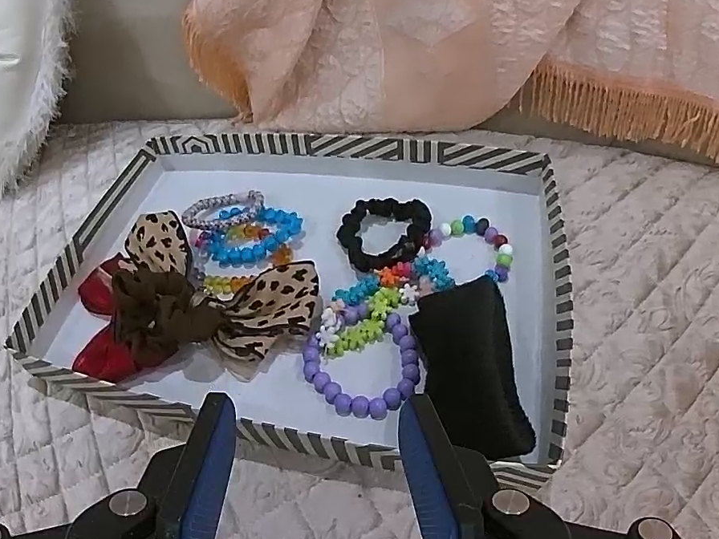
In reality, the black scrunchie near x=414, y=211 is 6.1 centimeters wide.
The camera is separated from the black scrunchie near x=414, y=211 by 32.0 centimeters.
